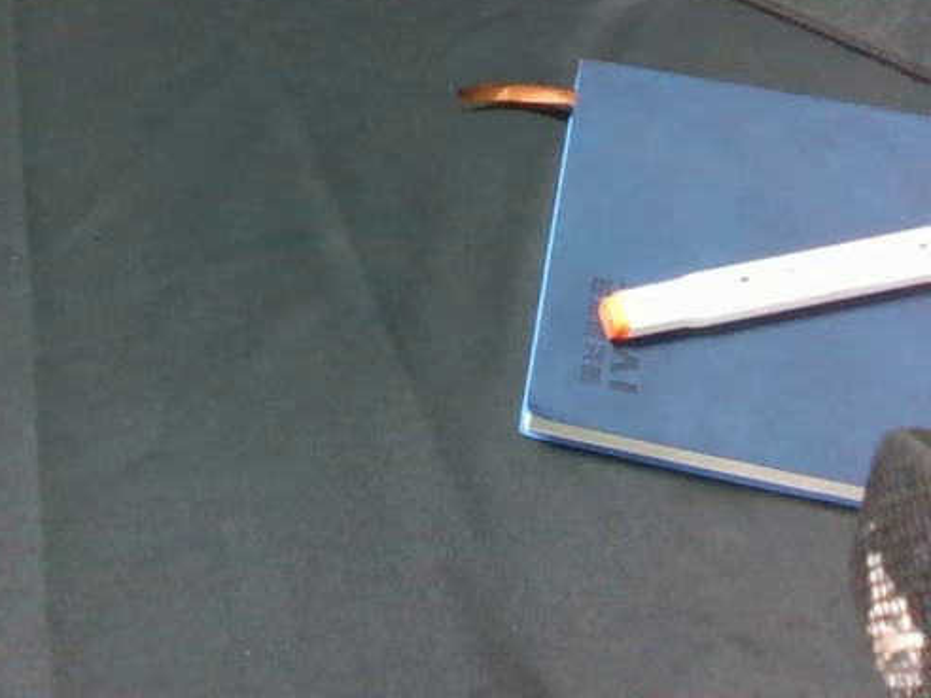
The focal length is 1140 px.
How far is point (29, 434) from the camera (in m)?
0.37
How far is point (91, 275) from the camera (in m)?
0.40
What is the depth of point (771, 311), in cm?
37.3
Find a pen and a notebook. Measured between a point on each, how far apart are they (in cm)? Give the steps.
Pen: pixel (780, 284), depth ≈ 37.1 cm
Notebook: pixel (742, 169), depth ≈ 40.8 cm
Gap in the image plane ≈ 4.0 cm
Depth gap = 40.8 - 37.1 = 3.7 cm
Distance = √(gap in the image plane² + depth gap²) = √(4.0² + 3.7²) = 5.4 cm
